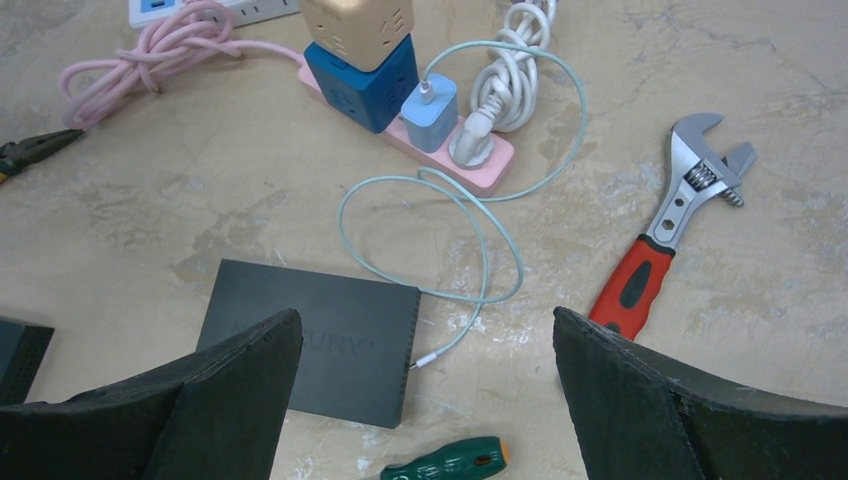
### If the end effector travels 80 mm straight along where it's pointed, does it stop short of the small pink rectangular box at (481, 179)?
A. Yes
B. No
A

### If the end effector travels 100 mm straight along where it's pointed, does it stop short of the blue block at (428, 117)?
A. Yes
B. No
A

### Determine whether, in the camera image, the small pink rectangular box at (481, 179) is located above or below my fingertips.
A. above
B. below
A

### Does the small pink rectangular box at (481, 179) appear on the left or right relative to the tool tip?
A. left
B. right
B

